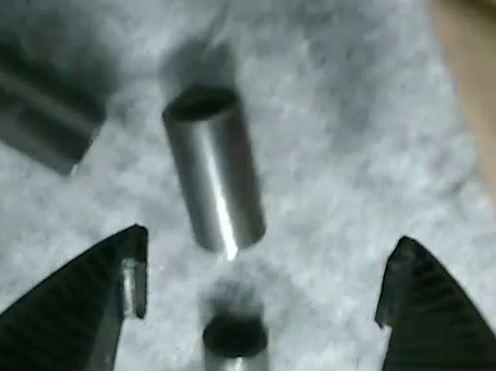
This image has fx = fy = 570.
**Question:** Give me a length estimate for the steel sleeve. Measure in m.
**Answer:** 0.038 metres, roughly.

**Question:** Give your best guess for how wide the steel sleeve is. Measure in m.
**Answer:** I'd estimate 0.017 metres.

**Question:** Say the depth of the steel sleeve. Measure in m.
**Answer:** Estimated at 0.122 metres.

